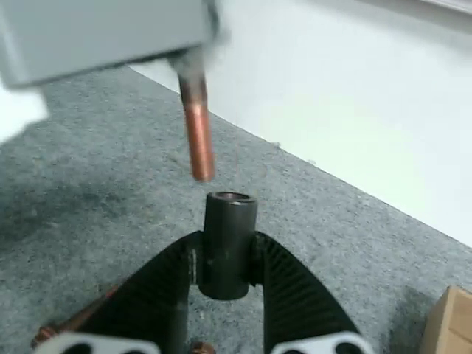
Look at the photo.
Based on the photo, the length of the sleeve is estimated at 39 mm.
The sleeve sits 118 mm from the camera.
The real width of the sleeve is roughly 18 mm.
